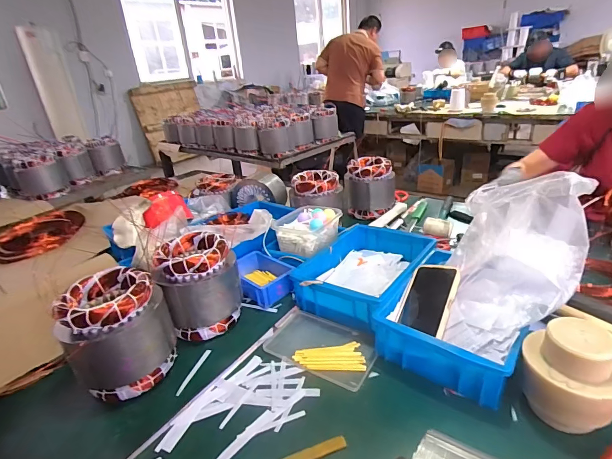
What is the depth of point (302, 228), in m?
0.83
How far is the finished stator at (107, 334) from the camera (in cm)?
57.7
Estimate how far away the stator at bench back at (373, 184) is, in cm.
112.8
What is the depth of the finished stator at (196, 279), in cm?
69.2
